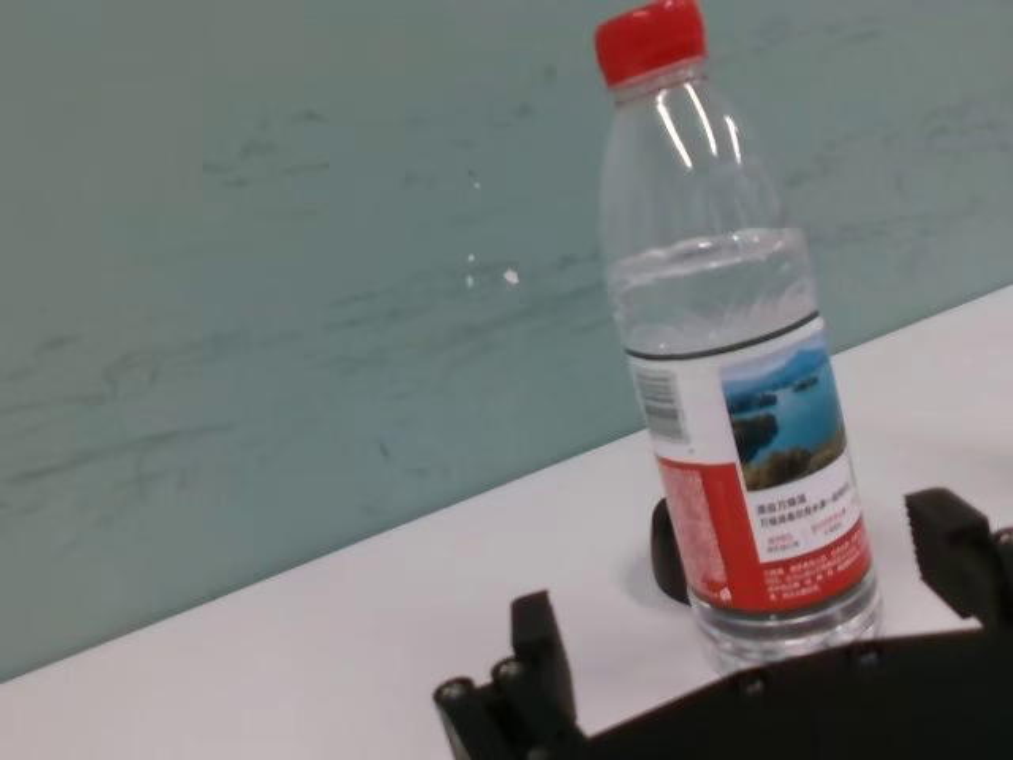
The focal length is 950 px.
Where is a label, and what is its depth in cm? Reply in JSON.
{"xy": [744, 418], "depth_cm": 28.8}
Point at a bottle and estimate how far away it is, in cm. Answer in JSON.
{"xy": [708, 269], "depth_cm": 27.9}
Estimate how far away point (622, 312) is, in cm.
30.2
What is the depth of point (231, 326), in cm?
52.4
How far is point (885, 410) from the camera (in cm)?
55.2
